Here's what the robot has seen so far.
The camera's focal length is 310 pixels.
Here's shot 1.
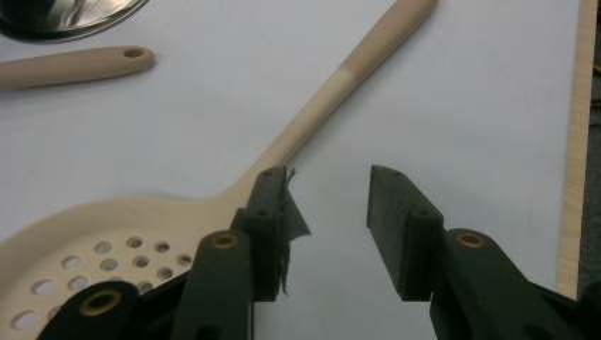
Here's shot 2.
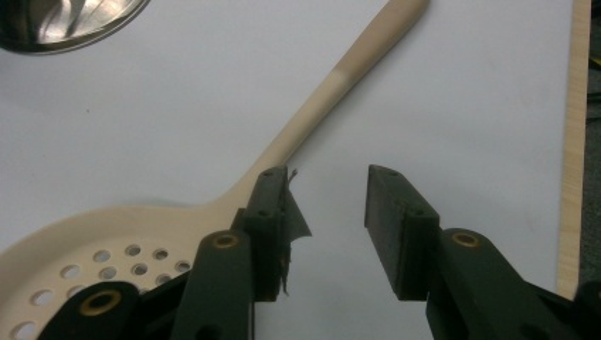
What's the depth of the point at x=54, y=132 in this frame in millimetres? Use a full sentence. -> The z-distance from the camera to the point at x=54, y=132 is 207 mm.
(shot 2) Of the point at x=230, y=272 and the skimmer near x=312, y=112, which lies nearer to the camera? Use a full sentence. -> Between the point at x=230, y=272 and the skimmer near x=312, y=112, the one that comes first in depth is the point at x=230, y=272.
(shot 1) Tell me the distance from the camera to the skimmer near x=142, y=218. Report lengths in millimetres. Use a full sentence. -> Measured from the camera, the skimmer near x=142, y=218 is 163 mm away.
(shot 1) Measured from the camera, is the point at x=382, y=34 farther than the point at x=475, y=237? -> yes
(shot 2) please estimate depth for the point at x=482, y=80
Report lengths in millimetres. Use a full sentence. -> The depth of the point at x=482, y=80 is 202 mm.
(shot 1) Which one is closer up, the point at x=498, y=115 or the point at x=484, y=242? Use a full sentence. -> Looking at the point at x=498, y=115 and the point at x=484, y=242, the camera sits closer to the point at x=484, y=242.
